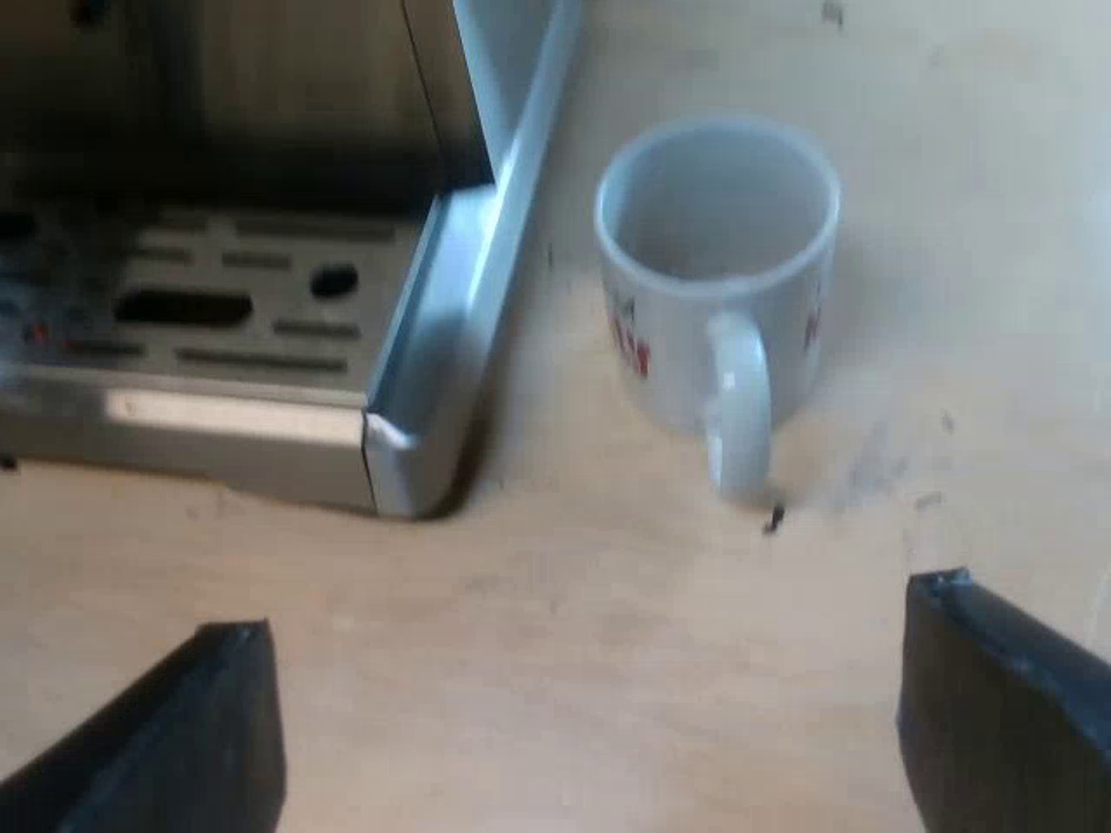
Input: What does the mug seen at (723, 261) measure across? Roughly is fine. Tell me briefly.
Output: roughly 80 mm
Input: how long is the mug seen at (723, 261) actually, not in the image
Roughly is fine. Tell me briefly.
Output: Somewhere around 115 mm.
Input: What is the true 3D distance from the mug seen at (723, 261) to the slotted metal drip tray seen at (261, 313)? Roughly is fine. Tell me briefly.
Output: About 180 mm, straight-line.
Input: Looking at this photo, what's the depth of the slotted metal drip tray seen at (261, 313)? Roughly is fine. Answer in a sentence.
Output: I'd say 397 mm.
